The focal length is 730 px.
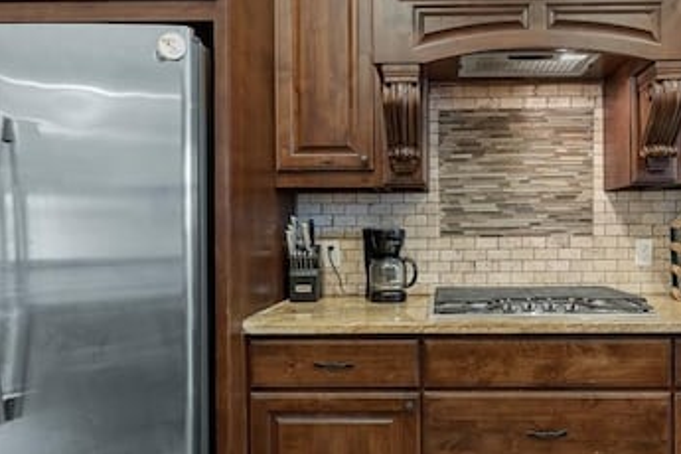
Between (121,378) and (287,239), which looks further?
(287,239)

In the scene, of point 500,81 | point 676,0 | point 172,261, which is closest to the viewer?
point 172,261

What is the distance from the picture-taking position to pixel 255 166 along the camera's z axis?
2587 mm

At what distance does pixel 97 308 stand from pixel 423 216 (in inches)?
59.3

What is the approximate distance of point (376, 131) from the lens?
2.86 m

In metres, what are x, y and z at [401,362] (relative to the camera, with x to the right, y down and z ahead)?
(0.21, 0.45, 2.40)

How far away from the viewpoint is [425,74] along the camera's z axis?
2.93 meters

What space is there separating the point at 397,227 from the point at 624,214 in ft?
3.25

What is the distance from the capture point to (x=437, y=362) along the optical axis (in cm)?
239

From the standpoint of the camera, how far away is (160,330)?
7.04 ft

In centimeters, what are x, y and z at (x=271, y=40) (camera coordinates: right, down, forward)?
(-26, -71, 283)

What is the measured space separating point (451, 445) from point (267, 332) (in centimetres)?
71

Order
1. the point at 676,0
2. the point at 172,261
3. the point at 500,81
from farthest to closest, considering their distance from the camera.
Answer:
the point at 500,81 > the point at 676,0 > the point at 172,261

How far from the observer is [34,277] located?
2132 millimetres

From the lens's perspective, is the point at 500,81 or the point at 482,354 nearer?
the point at 482,354

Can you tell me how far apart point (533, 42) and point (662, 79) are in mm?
492

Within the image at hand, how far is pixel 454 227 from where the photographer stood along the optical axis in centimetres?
317

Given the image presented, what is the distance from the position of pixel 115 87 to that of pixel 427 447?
1475 millimetres

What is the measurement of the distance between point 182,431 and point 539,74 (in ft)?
6.44

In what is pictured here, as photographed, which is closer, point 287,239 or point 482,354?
point 482,354

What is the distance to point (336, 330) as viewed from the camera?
94.8 inches

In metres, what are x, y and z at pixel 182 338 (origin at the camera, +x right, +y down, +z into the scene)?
(-0.45, 0.32, 2.15)

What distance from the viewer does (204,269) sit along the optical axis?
2.23 metres
